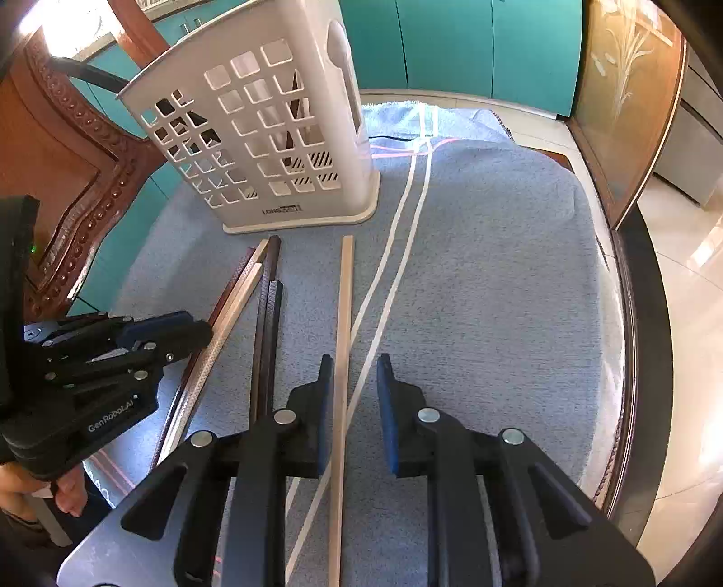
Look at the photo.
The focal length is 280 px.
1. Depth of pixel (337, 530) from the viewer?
Its depth is about 0.095 m.
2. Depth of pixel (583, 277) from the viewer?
Its depth is about 0.118 m.
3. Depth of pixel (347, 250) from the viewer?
Its depth is about 0.166 m.
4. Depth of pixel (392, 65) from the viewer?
Its depth is about 1.010 m.
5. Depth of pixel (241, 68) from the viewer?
Its depth is about 0.088 m.
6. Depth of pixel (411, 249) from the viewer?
Its depth is about 0.157 m.
